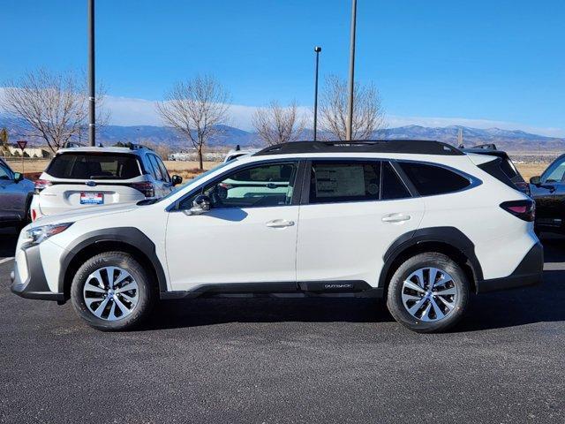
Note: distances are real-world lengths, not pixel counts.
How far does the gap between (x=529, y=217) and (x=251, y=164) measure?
269 cm

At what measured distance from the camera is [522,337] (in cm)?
506

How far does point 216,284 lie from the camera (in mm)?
5055

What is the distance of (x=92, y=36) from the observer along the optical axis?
456 inches

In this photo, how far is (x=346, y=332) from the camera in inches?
205

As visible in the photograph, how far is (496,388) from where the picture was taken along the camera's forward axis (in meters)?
3.95

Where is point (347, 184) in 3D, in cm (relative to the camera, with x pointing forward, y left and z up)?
(519, -62, 26)

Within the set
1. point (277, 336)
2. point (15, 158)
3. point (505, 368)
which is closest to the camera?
point (505, 368)

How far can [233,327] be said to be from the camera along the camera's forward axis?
17.5 feet

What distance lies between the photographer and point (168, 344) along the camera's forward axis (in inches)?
190

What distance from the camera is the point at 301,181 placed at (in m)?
5.19

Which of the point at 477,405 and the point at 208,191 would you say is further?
the point at 208,191

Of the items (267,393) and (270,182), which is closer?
(267,393)

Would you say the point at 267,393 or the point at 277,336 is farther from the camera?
the point at 277,336

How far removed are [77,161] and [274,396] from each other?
5.54 metres

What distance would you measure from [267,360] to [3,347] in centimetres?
228

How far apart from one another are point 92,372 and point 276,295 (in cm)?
175

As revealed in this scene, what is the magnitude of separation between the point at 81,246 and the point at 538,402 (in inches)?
155

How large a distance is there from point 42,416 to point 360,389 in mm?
2137

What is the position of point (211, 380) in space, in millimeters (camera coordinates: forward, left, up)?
(4066, 530, -1255)

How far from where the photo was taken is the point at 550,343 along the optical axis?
16.1ft

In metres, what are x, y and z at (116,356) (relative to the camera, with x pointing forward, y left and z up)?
(4.53, 1.38, -1.20)

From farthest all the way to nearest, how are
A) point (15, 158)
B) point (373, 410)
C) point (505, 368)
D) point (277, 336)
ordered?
1. point (15, 158)
2. point (277, 336)
3. point (505, 368)
4. point (373, 410)
